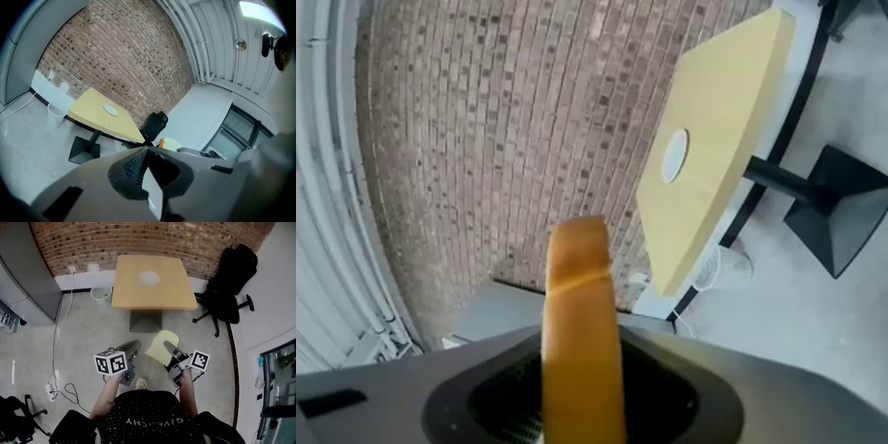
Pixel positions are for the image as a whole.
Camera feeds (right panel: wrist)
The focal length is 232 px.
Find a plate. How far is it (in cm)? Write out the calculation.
Location: (674, 154)
Endpoints: (668, 183), (681, 130)
Span in the image = sqrt((681 - 668)^2 + (183 - 130)^2) = 55 px
True span ≈ 15.4 cm
Distance from the camera = focal length * true span / span in the image = 232 * 15.4 / 55 = 65.0 cm
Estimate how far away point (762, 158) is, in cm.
104.1
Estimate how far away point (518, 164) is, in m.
1.261
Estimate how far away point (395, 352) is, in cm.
208.2
